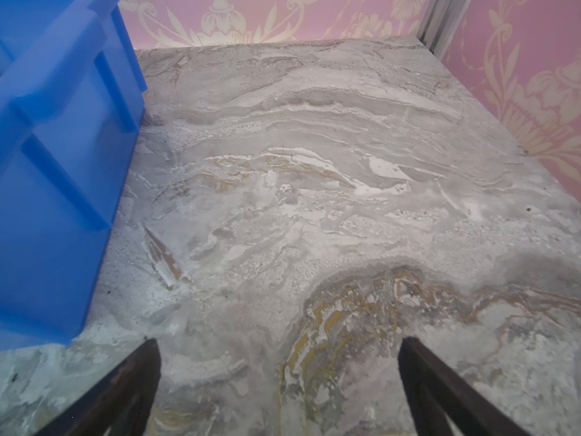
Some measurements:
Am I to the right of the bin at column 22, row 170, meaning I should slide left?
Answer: yes
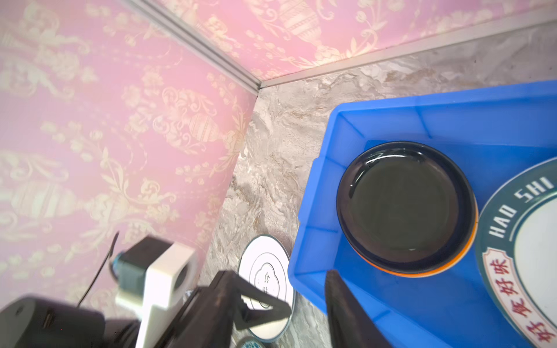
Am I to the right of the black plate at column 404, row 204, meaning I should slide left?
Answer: no
